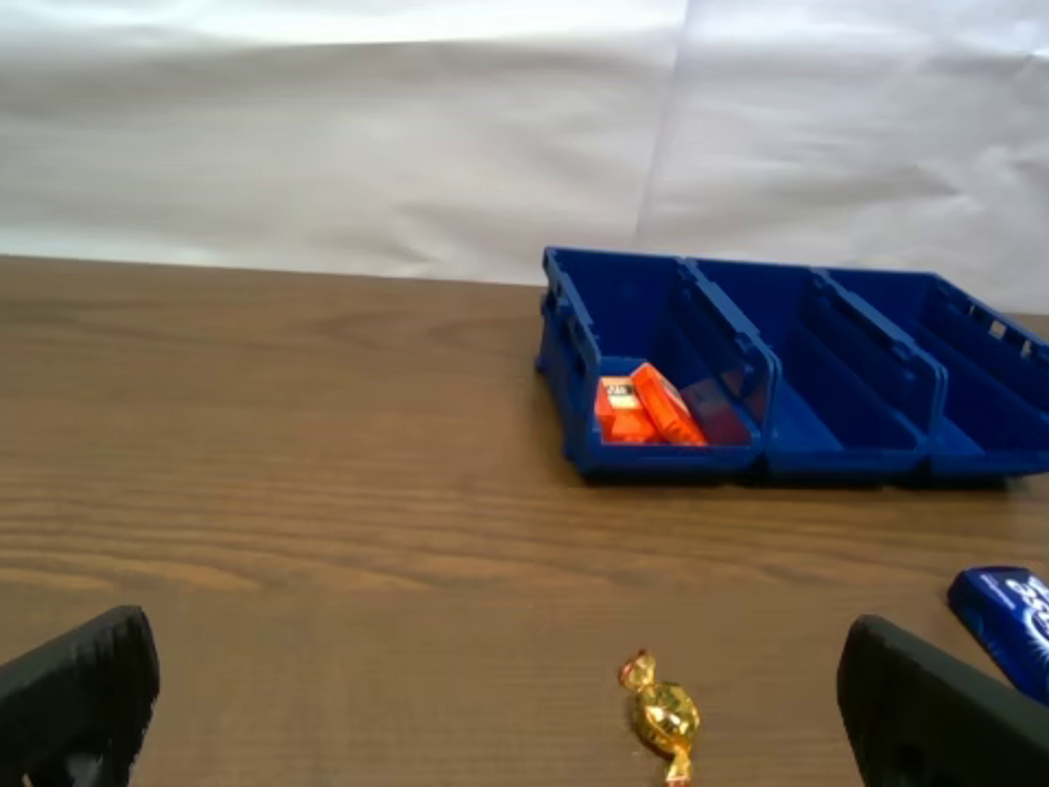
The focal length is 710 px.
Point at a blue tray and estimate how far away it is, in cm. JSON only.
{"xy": [851, 372], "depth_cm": 44.9}
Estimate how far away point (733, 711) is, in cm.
28.4
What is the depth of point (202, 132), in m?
0.535
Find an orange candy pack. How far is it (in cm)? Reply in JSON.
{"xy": [661, 401], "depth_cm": 42.5}
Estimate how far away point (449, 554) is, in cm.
34.3
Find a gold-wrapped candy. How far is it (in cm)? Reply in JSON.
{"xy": [661, 702], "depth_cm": 27.2}
